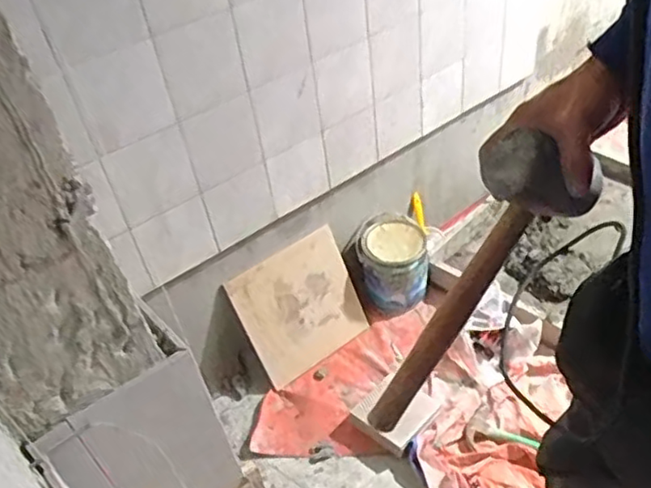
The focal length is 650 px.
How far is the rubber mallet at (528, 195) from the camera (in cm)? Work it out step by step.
Edge pixels: (598, 163), (367, 420)
Actual span ≈ 31.9 cm
Span in pixels = √((598 - 367)² + (420 - 163)²) = 346 px
Depth = focal length · actual span / span in pixels = 650 · 31.9 / 346 = 59.9 cm
